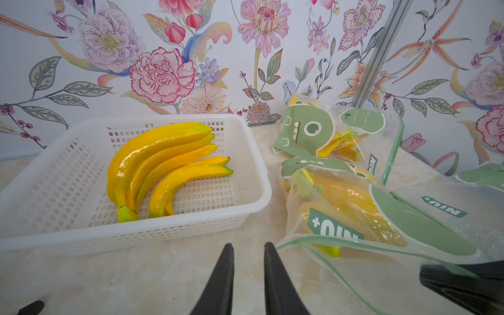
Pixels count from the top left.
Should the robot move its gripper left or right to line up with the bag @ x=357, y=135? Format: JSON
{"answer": "right"}

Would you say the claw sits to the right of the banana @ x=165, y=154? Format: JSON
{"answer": true}

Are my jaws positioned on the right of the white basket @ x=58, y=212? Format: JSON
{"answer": true}

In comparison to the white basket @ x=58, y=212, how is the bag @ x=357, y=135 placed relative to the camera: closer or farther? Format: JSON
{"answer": "farther"}

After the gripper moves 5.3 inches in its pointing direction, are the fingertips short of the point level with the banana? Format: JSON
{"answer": true}

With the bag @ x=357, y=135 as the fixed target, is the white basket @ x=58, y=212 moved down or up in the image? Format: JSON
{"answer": "up"}

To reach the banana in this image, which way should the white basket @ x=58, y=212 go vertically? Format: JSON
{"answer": "up"}

